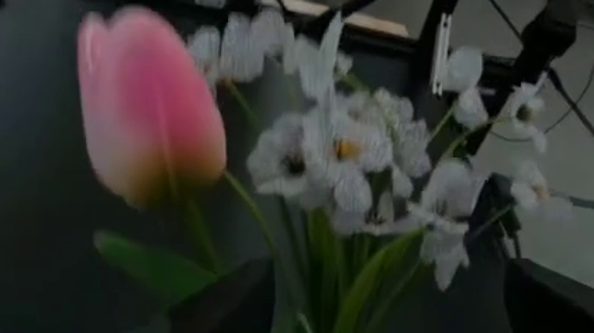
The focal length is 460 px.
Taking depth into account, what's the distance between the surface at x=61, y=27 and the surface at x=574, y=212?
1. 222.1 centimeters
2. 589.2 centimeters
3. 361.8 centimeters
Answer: 1.
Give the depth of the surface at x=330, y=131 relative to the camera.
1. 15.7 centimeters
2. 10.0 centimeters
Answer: 1.
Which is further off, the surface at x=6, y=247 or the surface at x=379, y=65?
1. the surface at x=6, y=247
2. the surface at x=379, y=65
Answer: 2.
